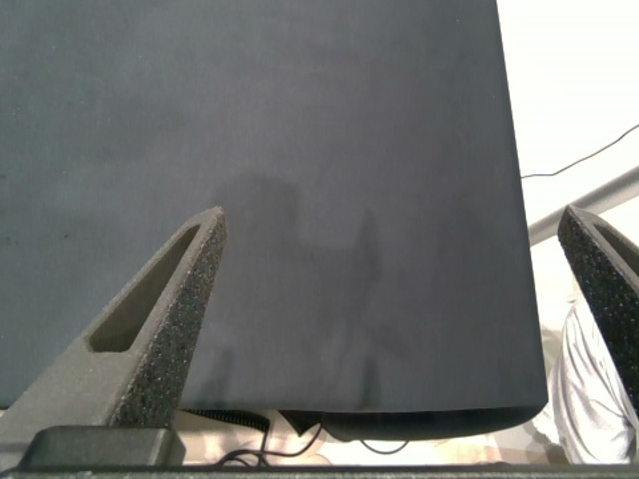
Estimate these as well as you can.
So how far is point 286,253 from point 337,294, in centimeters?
4.9 cm
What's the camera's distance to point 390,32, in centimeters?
41.8 cm
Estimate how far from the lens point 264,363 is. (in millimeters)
304 mm
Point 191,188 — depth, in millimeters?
332 mm
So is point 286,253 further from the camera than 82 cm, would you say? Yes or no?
no
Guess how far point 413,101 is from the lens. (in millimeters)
397 mm
